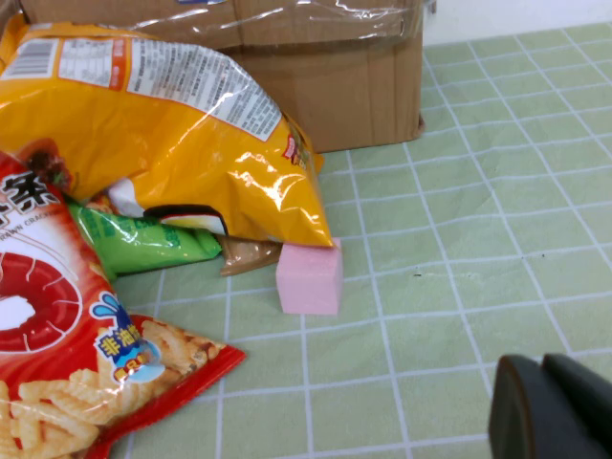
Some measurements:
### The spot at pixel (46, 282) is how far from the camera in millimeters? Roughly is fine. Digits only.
301

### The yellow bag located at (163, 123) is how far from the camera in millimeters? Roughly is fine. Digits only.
357

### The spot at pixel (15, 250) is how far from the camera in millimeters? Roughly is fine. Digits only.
306

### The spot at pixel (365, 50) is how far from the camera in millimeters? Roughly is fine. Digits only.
441

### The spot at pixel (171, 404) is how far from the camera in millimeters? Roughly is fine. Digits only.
324

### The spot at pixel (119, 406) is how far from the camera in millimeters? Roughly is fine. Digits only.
294

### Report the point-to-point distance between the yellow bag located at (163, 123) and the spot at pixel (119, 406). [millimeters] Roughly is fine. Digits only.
168

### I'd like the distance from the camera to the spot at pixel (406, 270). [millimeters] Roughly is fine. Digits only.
392

